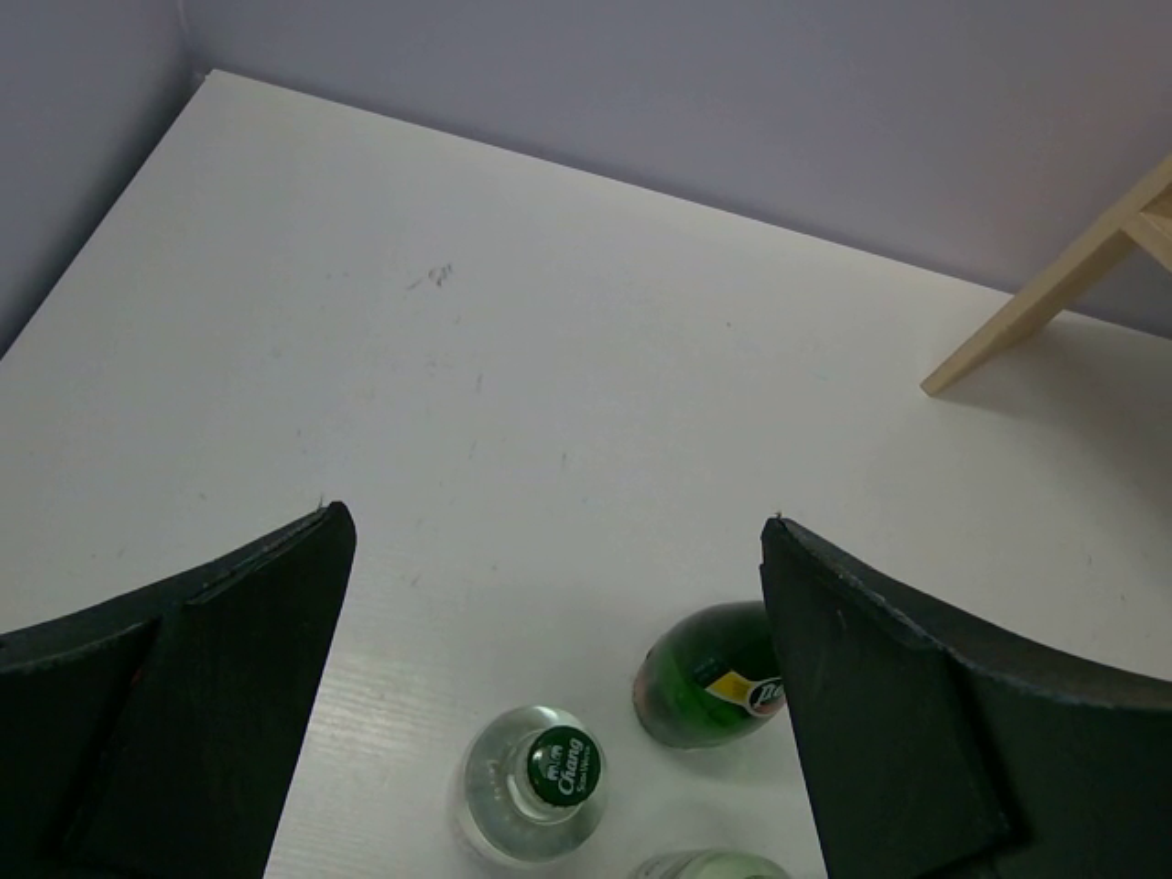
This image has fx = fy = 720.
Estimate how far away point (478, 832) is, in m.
0.281
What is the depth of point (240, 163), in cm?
58.6
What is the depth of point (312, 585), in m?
0.129
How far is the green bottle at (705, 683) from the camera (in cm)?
38.0
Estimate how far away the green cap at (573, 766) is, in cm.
26.4
